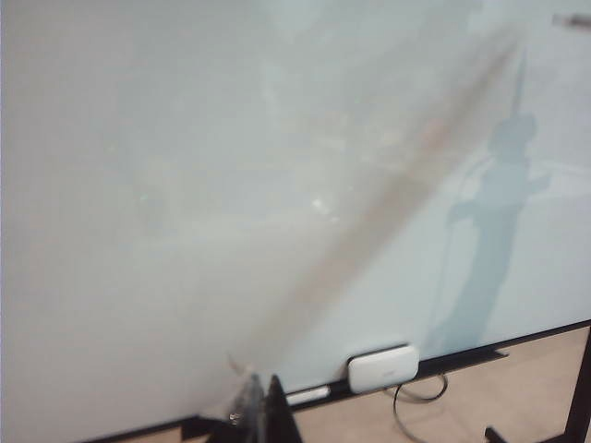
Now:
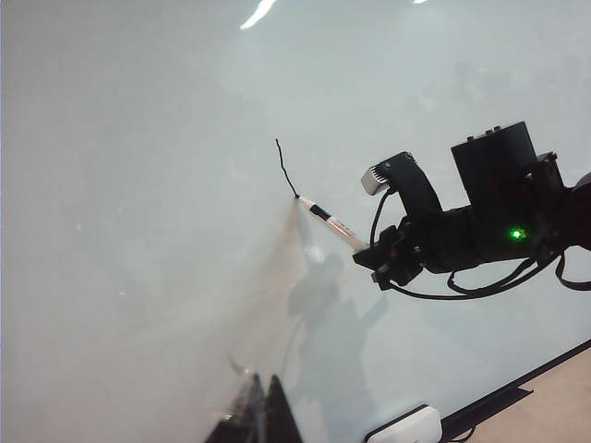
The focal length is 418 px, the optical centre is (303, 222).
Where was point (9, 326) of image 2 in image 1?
[59, 186]
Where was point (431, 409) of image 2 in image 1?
[411, 349]
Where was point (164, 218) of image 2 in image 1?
[210, 119]
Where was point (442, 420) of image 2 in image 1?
[421, 362]
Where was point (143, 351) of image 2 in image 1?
[171, 236]
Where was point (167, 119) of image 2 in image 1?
[230, 24]
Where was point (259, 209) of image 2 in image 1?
[296, 130]
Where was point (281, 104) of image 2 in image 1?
[337, 32]
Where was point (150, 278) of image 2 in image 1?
[188, 172]
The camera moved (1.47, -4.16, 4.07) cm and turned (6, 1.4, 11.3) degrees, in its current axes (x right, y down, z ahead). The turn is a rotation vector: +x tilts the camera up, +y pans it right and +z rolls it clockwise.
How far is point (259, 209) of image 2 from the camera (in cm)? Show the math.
Same point in image 1: (296, 130)
Lens distortion: small
Without the rotation = (296, 130) rotated by (-6, -1.4, -11.3) degrees = (273, 179)
Disparity in y = 179 - 209 = -30 px
Pixels from centre = 179 - 222 = -43 px
Depth = (focal length · move down - pixels from centre · move ahead) / disparity = (418 · (-4.16) - (-43) · 4.07) / (-30) = (-1738.88 - (-175.01)) / (-30) = -1563.87 / (-30) = 52.1 cm
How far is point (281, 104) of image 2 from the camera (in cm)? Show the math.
Same point in image 1: (337, 32)
Lens distortion: small
Without the rotation = (337, 32) rotated by (-6, -1.4, -11.3) degrees = (294, 81)
Disparity in y = 81 - 104 = -23 px
Pixels from centre = 81 - 222 = -141 px
Depth = (focal length · move down - pixels from centre · move ahead) / disparity = (418 · (-4.16) - (-141) · 4.07) / (-23) = (-1738.88 - (-573.87)) / (-23) = -1165.01 / (-23) = 50.7 cm
